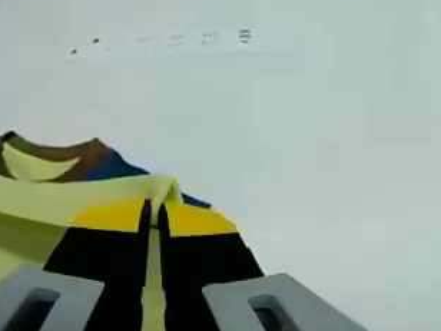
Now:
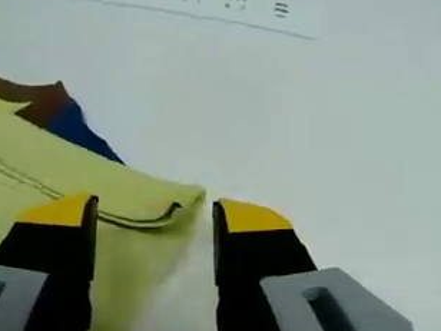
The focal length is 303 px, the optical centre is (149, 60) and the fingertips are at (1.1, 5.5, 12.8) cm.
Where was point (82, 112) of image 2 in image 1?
[121, 156]
